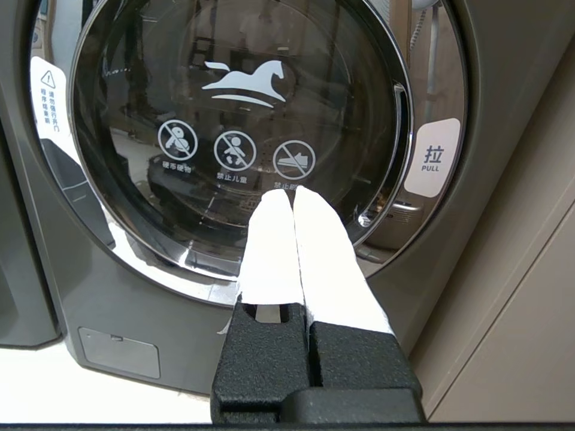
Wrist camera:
Q1. Which is farther out, pixel (148, 332) or pixel (124, 179)?
A1. pixel (148, 332)

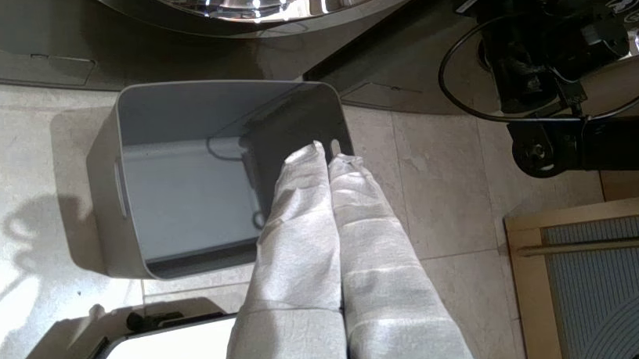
Q2. Which is farther out, pixel (218, 323) or pixel (403, 80)?
A2. pixel (403, 80)

